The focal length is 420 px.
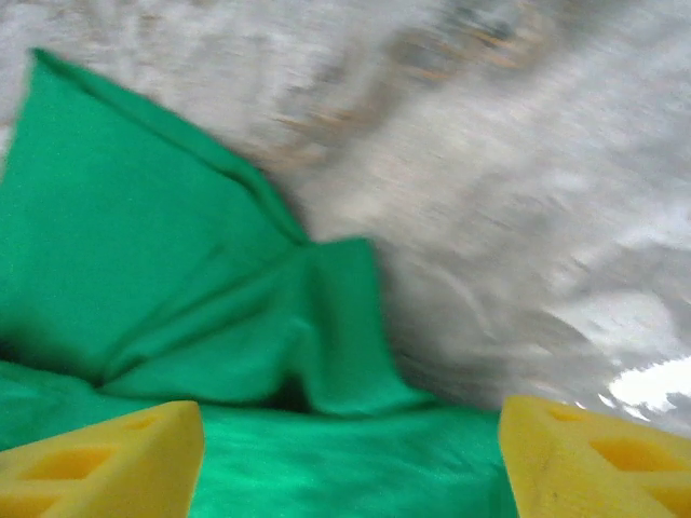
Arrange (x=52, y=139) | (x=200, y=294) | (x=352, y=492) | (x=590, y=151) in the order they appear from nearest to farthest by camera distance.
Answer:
(x=590, y=151), (x=352, y=492), (x=200, y=294), (x=52, y=139)

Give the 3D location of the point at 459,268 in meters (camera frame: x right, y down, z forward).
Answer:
(0.039, 0.003, 0.147)

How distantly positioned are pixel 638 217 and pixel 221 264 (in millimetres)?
150

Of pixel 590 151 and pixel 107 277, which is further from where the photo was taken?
pixel 107 277

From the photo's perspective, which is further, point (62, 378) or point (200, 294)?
point (62, 378)

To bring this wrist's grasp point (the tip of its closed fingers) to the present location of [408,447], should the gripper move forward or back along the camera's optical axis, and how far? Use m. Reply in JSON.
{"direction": "forward", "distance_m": 0.047}

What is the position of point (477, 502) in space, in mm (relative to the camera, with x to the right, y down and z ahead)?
(45, 84, 144)

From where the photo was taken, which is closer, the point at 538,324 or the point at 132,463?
the point at 132,463

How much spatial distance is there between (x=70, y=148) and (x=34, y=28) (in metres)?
0.06

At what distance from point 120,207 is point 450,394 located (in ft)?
0.54

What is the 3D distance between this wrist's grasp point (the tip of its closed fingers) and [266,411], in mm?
64

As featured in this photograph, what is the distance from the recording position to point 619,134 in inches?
4.92

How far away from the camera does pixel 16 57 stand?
0.673 ft

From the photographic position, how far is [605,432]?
7.2 cm

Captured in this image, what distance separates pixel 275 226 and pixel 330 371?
60 mm

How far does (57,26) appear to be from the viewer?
7.62 inches

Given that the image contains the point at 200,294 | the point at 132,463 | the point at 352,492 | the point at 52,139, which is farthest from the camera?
the point at 52,139

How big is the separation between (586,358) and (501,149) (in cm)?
7.4

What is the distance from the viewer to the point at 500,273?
142mm

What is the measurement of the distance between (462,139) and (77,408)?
8.01 inches

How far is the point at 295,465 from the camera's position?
0.16m

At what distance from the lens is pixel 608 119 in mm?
125

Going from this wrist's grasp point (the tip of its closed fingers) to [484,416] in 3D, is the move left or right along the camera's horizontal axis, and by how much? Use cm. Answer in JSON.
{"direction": "right", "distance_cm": 4.2}

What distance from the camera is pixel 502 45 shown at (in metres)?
0.13

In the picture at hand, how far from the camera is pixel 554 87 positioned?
129 mm

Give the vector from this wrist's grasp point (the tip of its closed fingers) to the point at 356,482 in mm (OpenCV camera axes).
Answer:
(3, 46, 60)

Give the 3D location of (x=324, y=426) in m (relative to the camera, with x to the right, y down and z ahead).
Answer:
(-0.008, 0.056, 0.142)
